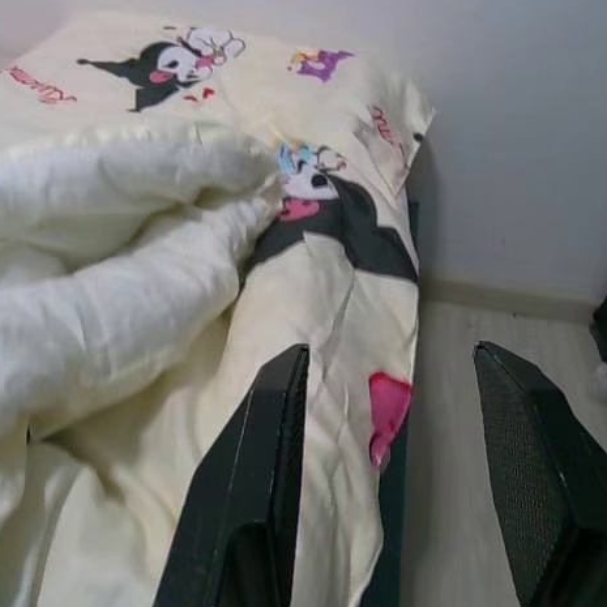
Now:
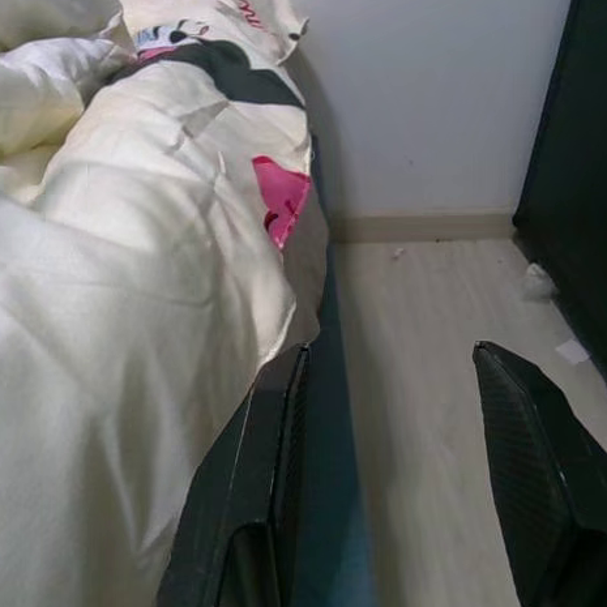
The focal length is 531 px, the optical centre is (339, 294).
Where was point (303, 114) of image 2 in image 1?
[415, 288]
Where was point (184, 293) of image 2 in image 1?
[313, 585]
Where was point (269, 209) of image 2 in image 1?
[375, 429]
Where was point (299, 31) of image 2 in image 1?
[424, 131]
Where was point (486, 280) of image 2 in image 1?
[554, 368]
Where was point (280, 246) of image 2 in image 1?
[378, 463]
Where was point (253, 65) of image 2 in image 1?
[379, 220]
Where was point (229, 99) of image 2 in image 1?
[354, 271]
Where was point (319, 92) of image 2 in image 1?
[429, 166]
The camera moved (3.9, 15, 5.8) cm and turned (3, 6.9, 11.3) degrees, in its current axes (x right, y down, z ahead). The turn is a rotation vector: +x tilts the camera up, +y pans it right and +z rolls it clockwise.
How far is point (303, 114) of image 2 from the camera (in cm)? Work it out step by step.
Same point in image 1: (415, 288)
Lens distortion: small
Without the rotation = (415, 288) rotated by (-3, -6.9, -11.3) degrees = (351, 307)
Disparity in y = 307 - 114 = 193 px
Pixels from centre = 307 - 294 = 13 px
Depth = (focal length · move down - pixels from centre · move ahead) / disparity = (531 · 15 - 13 · 5.8) / 193 = (7965 - 75.4) / 193 = 7889.6 / 193 = 40.9 cm
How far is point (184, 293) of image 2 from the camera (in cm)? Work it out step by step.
Same point in image 1: (313, 585)
Lens distortion: small
Without the rotation = (313, 585) rotated by (-3, -6.9, -11.3) degrees = (310, 630)
Disparity in y = 630 - 293 = 337 px
Pixels from centre = 630 - 294 = 336 px
Depth = (focal length · move down - pixels from centre · move ahead) / disparity = (531 · 15 - 336 · 5.8) / 337 = (7965 - 1948.8) / 337 = 6016.2 / 337 = 17.9 cm
